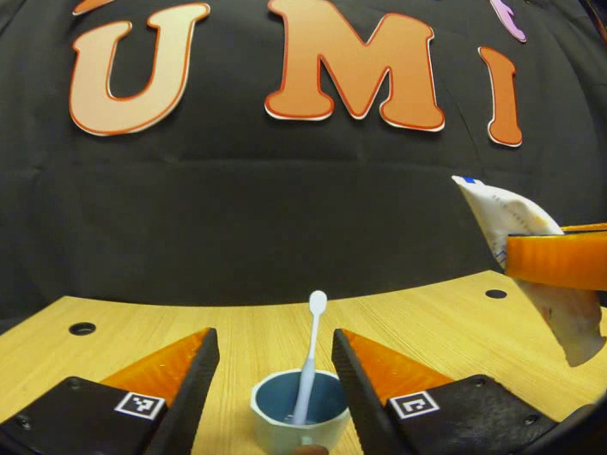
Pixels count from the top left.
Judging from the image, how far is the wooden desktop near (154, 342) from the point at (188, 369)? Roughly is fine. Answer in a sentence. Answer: The real-world distance between the wooden desktop near (154, 342) and the point at (188, 369) is approximately 0.40 meters.
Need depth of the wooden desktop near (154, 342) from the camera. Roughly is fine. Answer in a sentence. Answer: The distance between the lens and the wooden desktop near (154, 342) is 0.40 meters.
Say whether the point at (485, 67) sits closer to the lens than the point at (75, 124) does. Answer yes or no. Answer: No.
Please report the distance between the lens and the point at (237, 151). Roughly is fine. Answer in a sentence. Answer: The range from the camera to the point at (237, 151) is 0.49 meters.
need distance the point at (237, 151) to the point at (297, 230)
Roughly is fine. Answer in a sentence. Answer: The distance of the point at (237, 151) from the point at (297, 230) is about 0.21 meters.
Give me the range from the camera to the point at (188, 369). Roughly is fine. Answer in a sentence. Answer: The distance from the camera to the point at (188, 369) comes out to 0.10 meters.
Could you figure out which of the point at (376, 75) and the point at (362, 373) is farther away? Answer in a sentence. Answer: Of the pair the point at (376, 75) and the point at (362, 373), the one farther out is the point at (376, 75).
